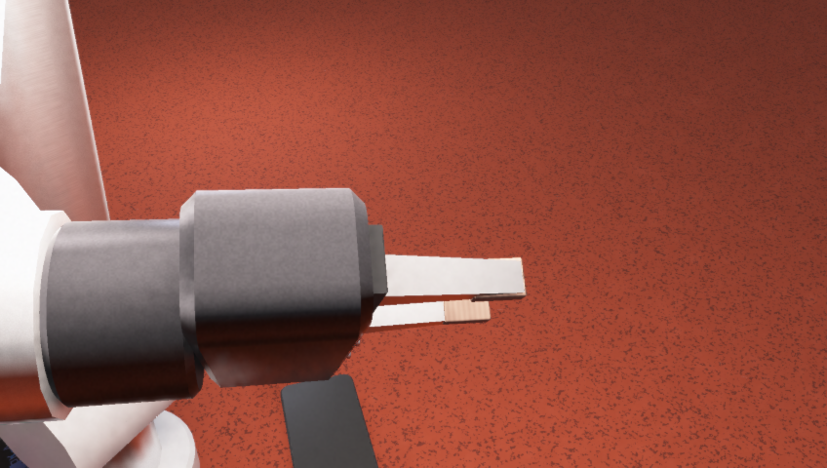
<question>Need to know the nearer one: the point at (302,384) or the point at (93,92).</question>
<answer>the point at (302,384)</answer>
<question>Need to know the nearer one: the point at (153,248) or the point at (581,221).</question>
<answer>the point at (153,248)</answer>
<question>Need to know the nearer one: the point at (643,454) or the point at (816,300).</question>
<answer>the point at (643,454)</answer>
